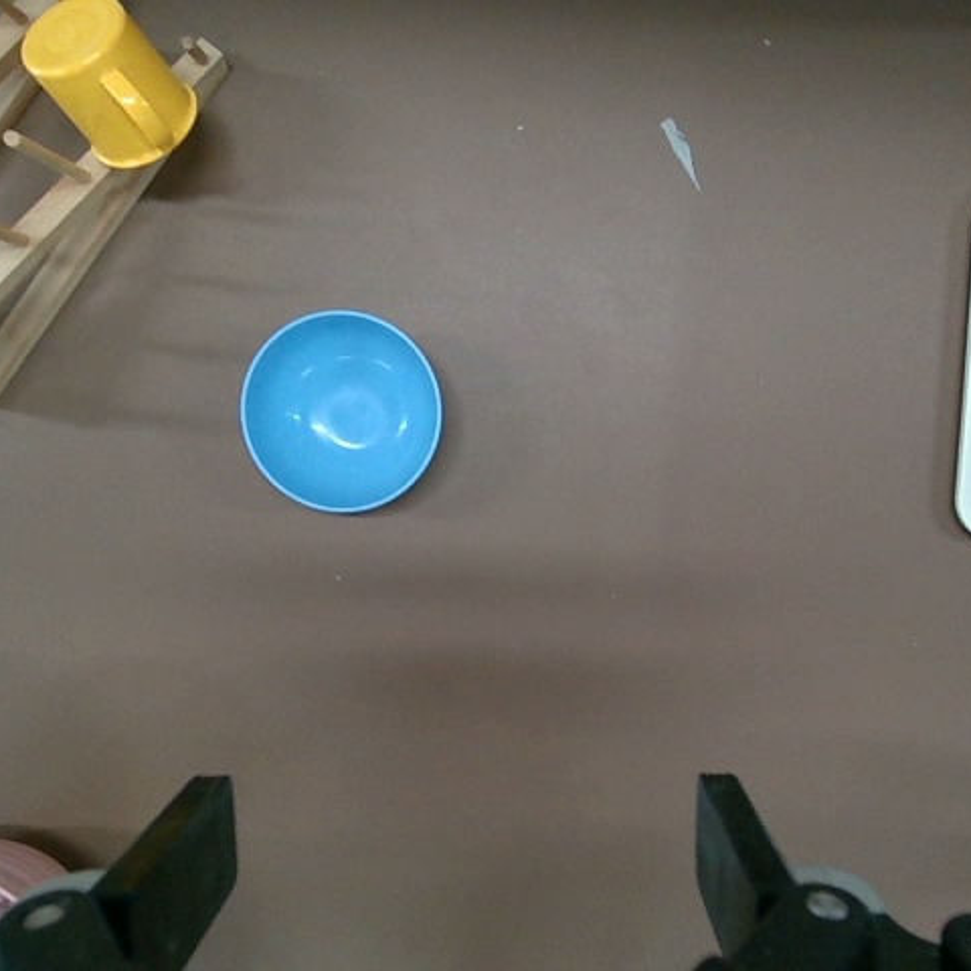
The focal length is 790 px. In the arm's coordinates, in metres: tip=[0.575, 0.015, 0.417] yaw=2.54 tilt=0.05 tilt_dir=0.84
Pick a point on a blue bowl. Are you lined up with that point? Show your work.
Blue bowl: pixel (338, 389)
Where the gripper would land: (508, 503)
Error right in the image ≈ -0.119 m
Error up in the image ≈ 0.087 m
Image right, in the arm's axes = (cos(yaw), sin(yaw)) = (cos(2.54), sin(2.54)) = (-0.824, 0.566)
Image up, in the arm's axes = (-sin(yaw), cos(yaw)) = (-0.566, -0.824)
Move = error right × image right + error up × image up = -0.119 × (-0.824, 0.566) + 0.087 × (-0.566, -0.824) = (0.049, -0.139) m
New position = tip + move = (0.575, 0.015) + (0.049, -0.139) = (0.624, -0.124) m
Length of the move = √(0.049² + (-0.139)²) = 0.147 m
Lined up (within 0.02 m)? 0.147 ≥ 0.02, so no
